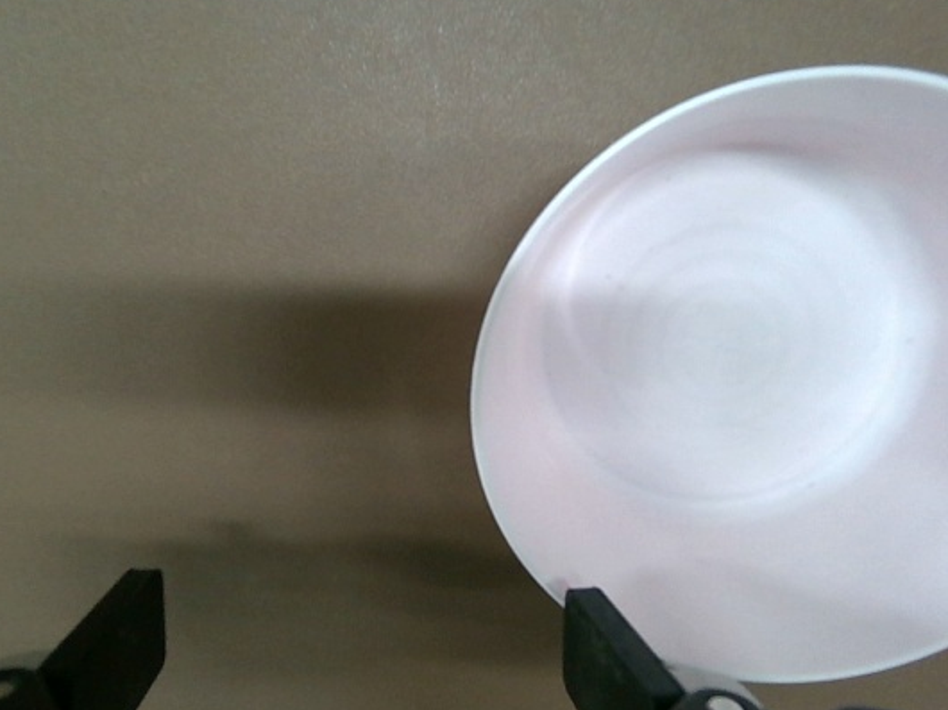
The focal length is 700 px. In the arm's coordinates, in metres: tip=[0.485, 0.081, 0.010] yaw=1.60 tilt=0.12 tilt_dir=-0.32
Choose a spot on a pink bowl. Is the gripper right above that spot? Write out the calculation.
Pink bowl: at (746, 369)
Going straight down, the gripper lands at: (377, 544)
Offset right in the image ≈ 0.092 m
Offset up in the image ≈ 0.047 m
Image right, in the arm's axes = (cos(yaw), sin(yaw)) = (cos(1.60), sin(1.60)) = (-0.029, 1.000)
Image up, in the arm's axes = (-sin(yaw), cos(yaw)) = (-1.000, -0.029)
Move = offset right · image right + offset up · image up = 0.092 · (-0.029, 1.000) + 0.047 · (-1.000, -0.029) = (-0.050, 0.091) m
New position = tip + move = (0.485, 0.081) + (-0.050, 0.091) = (0.435, 0.172) m
Length of the move = √((-0.050)² + 0.091²) = 0.104 m
Lined up (within 0.02 m)? 0.104 ≥ 0.02, so no
